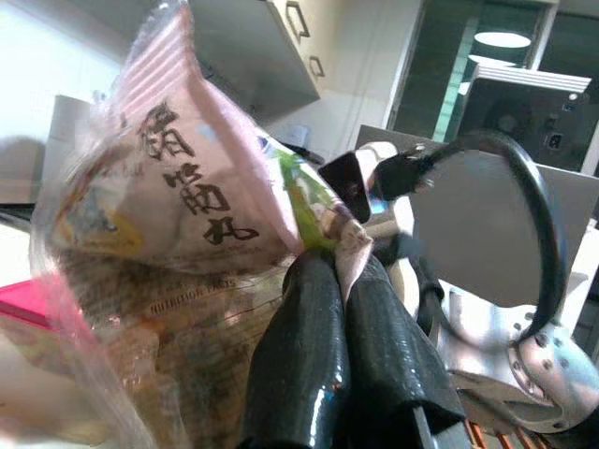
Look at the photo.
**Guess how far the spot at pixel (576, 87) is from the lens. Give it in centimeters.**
64.6 cm

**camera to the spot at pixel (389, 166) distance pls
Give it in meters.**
0.187 m

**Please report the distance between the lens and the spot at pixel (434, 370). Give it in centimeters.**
6.1 cm

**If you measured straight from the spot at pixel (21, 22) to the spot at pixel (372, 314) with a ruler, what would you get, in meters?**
0.808 m

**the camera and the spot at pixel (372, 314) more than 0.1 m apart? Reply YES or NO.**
NO

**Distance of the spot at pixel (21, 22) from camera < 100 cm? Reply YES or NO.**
YES

